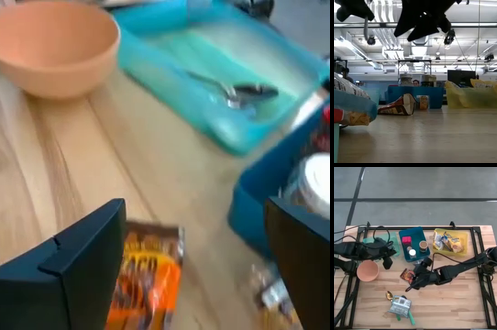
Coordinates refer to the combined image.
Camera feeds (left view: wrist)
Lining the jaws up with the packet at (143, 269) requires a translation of 37 mm to the left and 116 mm down.
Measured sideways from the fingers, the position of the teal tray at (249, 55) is 108 mm to the right.
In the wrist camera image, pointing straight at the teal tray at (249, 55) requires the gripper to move up.
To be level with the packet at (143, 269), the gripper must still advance 108 mm.
